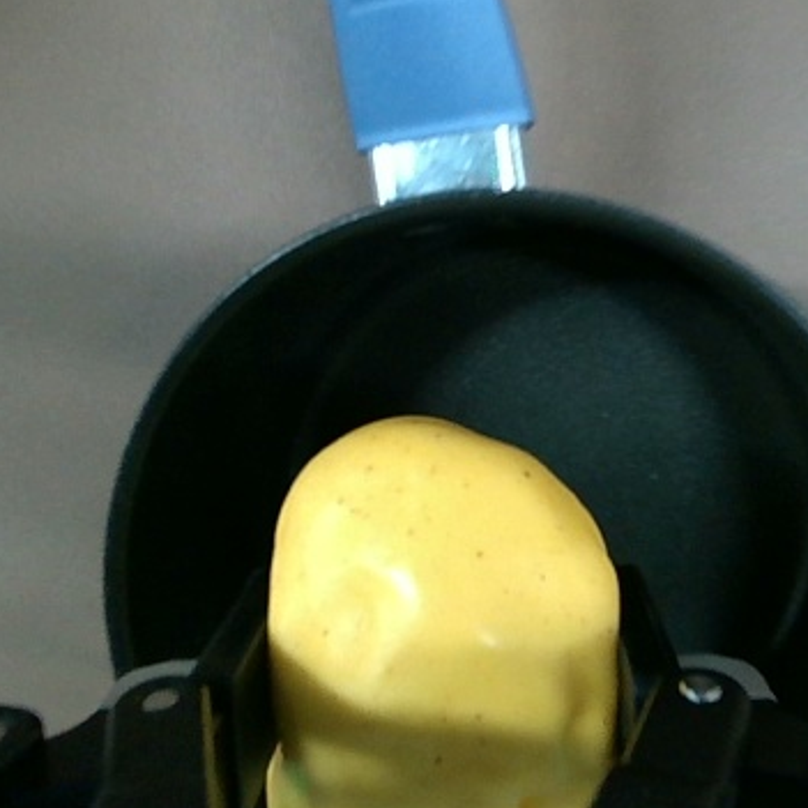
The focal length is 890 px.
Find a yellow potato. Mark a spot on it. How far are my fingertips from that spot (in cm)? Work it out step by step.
Where the fingertips would meet: pixel (448, 608), depth ≈ 16.4 cm
Yellow potato: pixel (443, 613), depth ≈ 12.4 cm
Forward = object depth - fingertip depth = 12.4 - 16.4 = -4.0 cm
Right of the fingertips ≈ 0.2 cm
Down from the fingertips ≈ -1.4 cm
Straight-line distance = √(forward² + right² + down²) = √((-4.0)² + 0.2² + (-1.4)²) = 4.2 cm
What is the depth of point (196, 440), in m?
0.204
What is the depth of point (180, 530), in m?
0.205
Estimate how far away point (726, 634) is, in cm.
24.6
